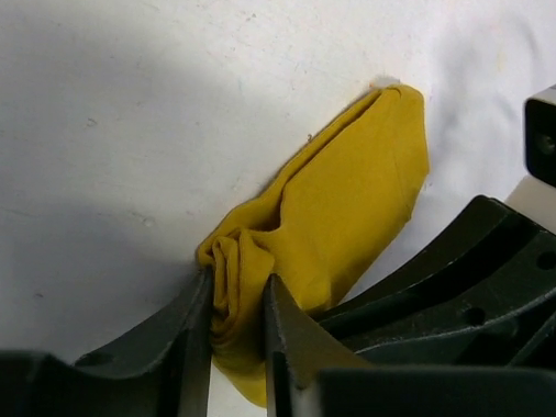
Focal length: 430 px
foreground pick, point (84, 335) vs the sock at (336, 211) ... point (84, 335)
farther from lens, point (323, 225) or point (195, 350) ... point (323, 225)
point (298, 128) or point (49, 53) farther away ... point (298, 128)
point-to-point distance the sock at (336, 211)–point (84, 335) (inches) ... 4.4
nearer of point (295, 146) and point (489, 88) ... point (295, 146)
